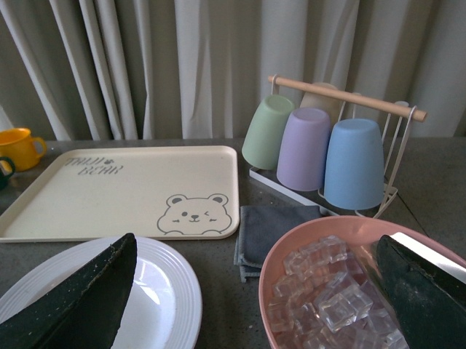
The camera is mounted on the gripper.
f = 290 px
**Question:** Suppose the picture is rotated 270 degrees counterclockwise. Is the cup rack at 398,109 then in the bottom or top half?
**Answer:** bottom

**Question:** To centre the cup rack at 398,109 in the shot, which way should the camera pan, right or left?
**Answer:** right

